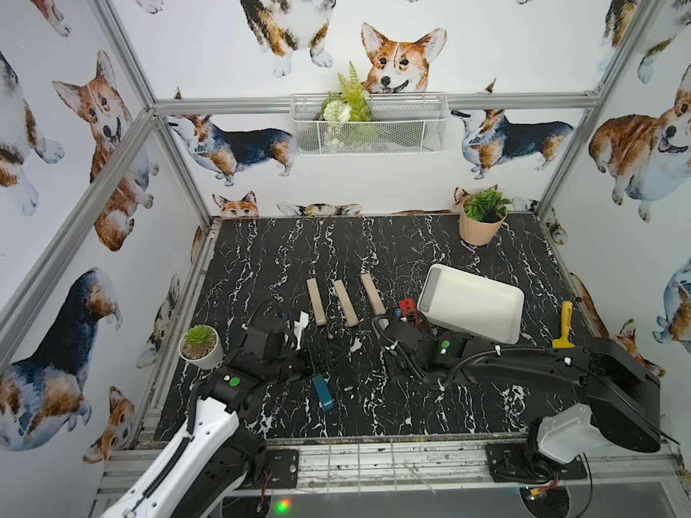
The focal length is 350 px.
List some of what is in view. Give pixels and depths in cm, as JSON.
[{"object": "small white potted succulent", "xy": [201, 346], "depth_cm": 84.8}, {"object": "beige plier", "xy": [318, 305], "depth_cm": 98.6}, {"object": "black plier", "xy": [340, 353], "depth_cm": 72.4}]
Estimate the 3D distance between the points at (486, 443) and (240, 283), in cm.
77.7
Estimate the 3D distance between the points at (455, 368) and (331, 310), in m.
0.50
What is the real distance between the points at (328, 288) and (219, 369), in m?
0.50
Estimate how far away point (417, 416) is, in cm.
82.4
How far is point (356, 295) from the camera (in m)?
1.04
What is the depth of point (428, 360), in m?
0.63
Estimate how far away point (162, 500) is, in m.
0.43
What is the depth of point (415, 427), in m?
0.81
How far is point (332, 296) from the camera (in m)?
1.04
